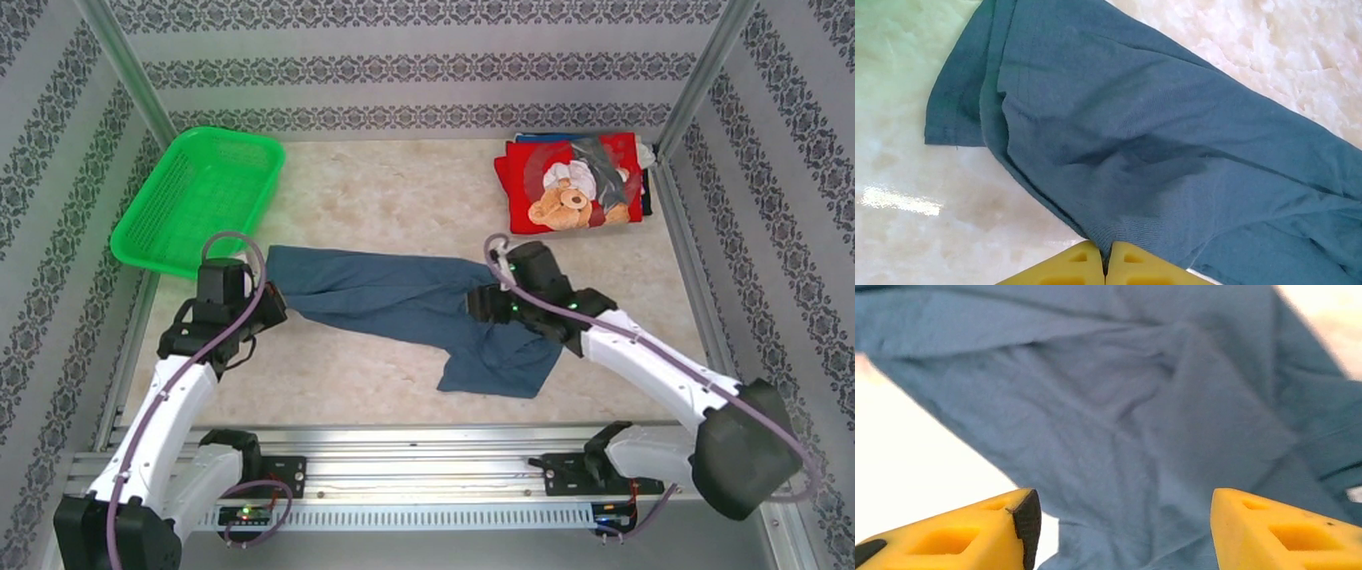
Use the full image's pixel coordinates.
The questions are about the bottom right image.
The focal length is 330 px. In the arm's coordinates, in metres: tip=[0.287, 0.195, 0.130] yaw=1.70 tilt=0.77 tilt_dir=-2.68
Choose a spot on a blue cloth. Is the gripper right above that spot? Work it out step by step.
Blue cloth: at (1131, 393)
Spot straight below the gripper: (1182, 485)
Offset right in the picture: about -0.031 m
Offset up in the picture: about 0.062 m
Picture right, in the arm's axes = (cos(yaw), sin(yaw)) = (cos(1.70), sin(1.70)) = (-0.129, 0.992)
Picture up, in the arm's axes = (-sin(yaw), cos(yaw)) = (-0.992, -0.129)
Move = offset right * picture right + offset up * picture up = -0.031 * (-0.129, 0.992) + 0.062 * (-0.992, -0.129) = (-0.058, -0.039) m
Goal = tip + move = (0.287, 0.195) + (-0.058, -0.039) = (0.229, 0.156) m
Distance to move = sqrt((-0.058)^2 + (-0.039)^2) = 0.070 m
Lined up (within 0.02 m)? 0.070 >= 0.02, so no
